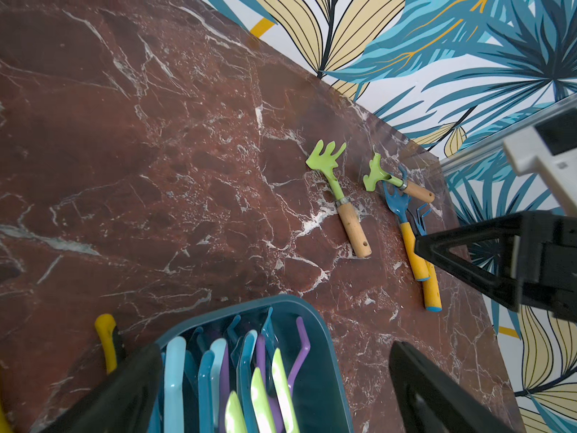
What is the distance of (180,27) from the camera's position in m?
0.31

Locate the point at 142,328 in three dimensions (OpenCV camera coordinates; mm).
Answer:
(-119, 85, 190)

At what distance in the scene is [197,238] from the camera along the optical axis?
0.24m

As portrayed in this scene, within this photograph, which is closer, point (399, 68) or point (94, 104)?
point (94, 104)

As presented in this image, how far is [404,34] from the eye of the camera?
43.9cm

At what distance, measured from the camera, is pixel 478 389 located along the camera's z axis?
0.48 m

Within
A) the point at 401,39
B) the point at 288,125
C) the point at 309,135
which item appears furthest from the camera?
the point at 401,39

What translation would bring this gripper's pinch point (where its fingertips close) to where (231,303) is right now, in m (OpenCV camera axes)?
(-0.052, 0.032, 0.146)

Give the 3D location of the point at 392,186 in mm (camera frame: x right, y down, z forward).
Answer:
(207, -56, 502)

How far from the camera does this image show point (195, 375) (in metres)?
0.17

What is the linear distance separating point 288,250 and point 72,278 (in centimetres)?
20.9

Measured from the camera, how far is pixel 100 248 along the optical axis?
0.19 metres

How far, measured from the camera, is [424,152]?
726 mm

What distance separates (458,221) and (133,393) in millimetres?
817

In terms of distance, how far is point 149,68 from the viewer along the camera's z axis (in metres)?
0.27

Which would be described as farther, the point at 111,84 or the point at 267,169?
the point at 267,169

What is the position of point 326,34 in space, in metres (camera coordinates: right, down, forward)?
(0.065, -0.295, 0.422)

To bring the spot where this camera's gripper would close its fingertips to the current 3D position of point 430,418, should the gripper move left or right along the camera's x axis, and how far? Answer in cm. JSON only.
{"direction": "right", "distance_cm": 5.1}

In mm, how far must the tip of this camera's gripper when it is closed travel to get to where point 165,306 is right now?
151

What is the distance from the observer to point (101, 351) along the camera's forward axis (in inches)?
6.72

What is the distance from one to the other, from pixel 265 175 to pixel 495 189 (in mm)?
708

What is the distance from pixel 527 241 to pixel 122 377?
0.786 feet

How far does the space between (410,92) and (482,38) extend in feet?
0.43

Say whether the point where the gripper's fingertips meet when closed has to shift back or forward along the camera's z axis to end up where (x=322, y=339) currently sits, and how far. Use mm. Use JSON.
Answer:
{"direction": "forward", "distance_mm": 121}

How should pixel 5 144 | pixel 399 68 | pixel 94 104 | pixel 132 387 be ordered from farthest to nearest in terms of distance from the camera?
1. pixel 399 68
2. pixel 94 104
3. pixel 5 144
4. pixel 132 387

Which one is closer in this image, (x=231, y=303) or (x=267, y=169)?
(x=231, y=303)

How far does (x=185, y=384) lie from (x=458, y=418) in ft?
0.55
